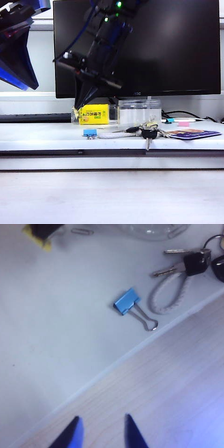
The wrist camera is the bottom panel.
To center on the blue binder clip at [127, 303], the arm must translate right.
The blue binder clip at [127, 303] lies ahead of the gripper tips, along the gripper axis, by 138 millimeters.
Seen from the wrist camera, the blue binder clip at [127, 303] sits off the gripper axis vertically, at 6 millimeters up.
